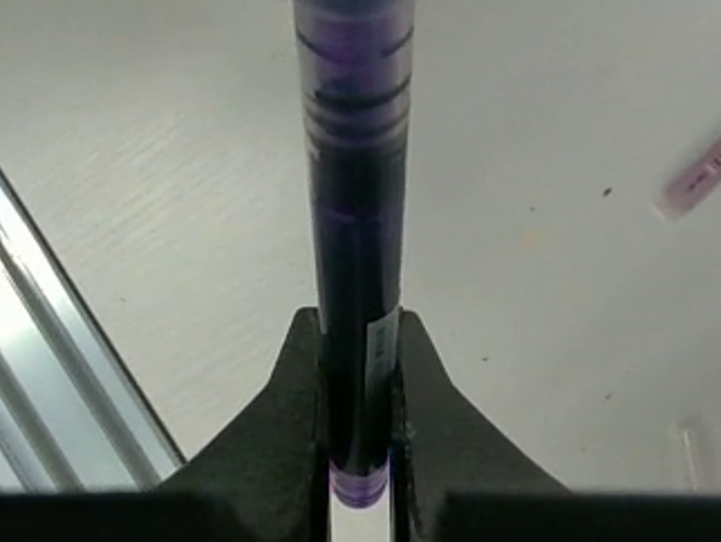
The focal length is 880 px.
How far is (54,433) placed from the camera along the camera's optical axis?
0.374m

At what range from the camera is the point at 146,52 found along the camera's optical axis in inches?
14.28

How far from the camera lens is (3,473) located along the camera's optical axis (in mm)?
376

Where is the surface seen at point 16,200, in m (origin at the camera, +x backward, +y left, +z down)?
(-0.371, 0.145, -0.030)

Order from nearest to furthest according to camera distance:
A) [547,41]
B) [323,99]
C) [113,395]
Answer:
[323,99] → [547,41] → [113,395]

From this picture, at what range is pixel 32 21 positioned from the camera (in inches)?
14.41

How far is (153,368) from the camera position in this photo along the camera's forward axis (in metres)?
0.370

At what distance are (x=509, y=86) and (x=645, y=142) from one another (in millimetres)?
59

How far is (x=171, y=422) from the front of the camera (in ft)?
1.217

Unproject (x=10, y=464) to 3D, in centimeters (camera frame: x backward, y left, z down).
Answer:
(-37.6, 14.7, 8.1)

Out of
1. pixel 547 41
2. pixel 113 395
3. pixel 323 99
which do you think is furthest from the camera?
pixel 113 395

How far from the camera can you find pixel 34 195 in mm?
370

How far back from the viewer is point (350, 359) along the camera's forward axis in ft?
0.375

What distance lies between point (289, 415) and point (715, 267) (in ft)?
0.954

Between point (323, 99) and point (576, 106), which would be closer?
point (323, 99)

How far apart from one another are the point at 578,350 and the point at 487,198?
0.235 feet

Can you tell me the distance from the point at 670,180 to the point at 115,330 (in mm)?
236

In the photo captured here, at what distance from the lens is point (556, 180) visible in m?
0.352

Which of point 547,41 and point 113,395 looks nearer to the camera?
point 547,41

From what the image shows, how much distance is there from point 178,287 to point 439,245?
0.361 ft

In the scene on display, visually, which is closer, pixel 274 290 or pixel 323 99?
pixel 323 99

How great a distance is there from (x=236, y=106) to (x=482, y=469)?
29.7 centimetres

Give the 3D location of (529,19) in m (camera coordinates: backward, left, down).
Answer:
(-0.349, -0.069, -0.103)
